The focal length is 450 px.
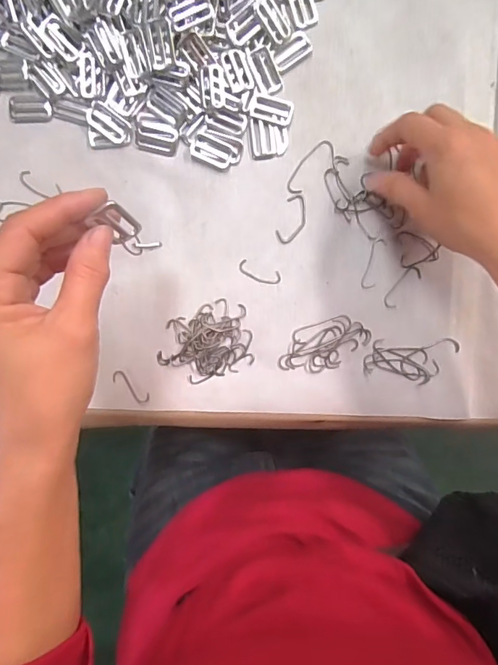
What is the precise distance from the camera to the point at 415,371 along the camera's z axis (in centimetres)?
36.5

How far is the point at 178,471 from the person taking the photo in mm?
447

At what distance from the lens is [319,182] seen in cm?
35.8

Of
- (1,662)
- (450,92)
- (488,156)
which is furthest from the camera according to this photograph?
(450,92)

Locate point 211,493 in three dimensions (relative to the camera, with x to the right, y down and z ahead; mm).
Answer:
(-34, 147, 410)

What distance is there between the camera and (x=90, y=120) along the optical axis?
355 millimetres

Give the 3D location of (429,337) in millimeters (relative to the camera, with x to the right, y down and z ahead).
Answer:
(147, 4, 363)

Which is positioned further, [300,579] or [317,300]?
[317,300]

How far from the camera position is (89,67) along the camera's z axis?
0.349 m

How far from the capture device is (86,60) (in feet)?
1.141

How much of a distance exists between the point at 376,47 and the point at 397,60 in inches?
0.79

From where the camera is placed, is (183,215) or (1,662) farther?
(183,215)

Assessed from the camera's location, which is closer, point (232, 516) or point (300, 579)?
point (300, 579)

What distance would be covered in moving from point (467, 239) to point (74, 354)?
23.4 centimetres

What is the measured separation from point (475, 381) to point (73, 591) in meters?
0.331

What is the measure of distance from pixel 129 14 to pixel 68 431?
310mm

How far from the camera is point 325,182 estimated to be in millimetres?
358

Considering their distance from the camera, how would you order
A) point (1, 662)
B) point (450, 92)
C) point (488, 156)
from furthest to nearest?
point (450, 92) → point (488, 156) → point (1, 662)

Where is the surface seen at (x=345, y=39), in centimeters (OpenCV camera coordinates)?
(7.6, -23.1, 35.3)

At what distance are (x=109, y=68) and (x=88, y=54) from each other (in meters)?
0.019

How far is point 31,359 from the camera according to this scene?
19.8 centimetres

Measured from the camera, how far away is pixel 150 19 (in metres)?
0.333

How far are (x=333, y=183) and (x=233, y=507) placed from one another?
0.925 feet
